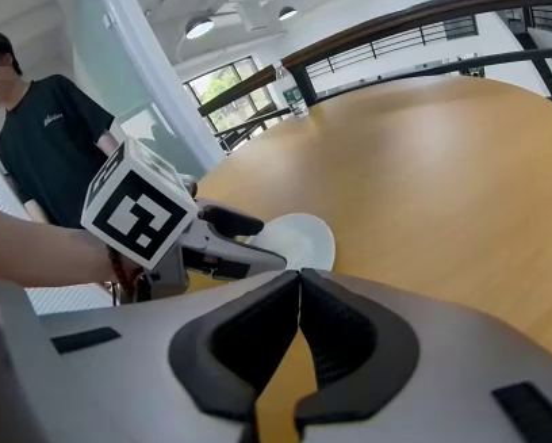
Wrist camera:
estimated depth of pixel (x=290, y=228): 12.1 inches
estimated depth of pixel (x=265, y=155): 22.8 inches
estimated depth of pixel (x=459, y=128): 9.5 inches
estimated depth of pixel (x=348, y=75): 186.9 inches
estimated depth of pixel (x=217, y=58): 153.7 inches
